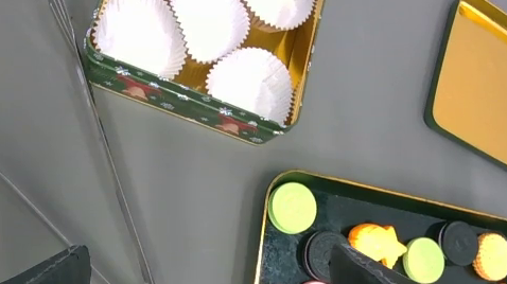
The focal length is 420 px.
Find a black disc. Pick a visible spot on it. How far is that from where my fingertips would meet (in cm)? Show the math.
Where the fingertips would meet: pixel (208, 255), depth: about 14.9 cm
Black disc: pixel (458, 241), depth: about 41.0 cm
Ahead = object depth - fingertip depth = 41.0 - 14.9 = 26.1 cm
Right of the fingertips: about 25.2 cm
Down from the fingertips: about 2.0 cm
Straight-line distance = sqrt(ahead^2 + right^2 + down^2) = sqrt(26.1^2 + 25.2^2 + 2.0^2) = 36.3 cm
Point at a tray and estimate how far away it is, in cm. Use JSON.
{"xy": [484, 101], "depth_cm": 46.3}
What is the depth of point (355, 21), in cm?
42.4
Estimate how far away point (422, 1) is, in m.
0.46
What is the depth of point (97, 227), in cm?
32.3
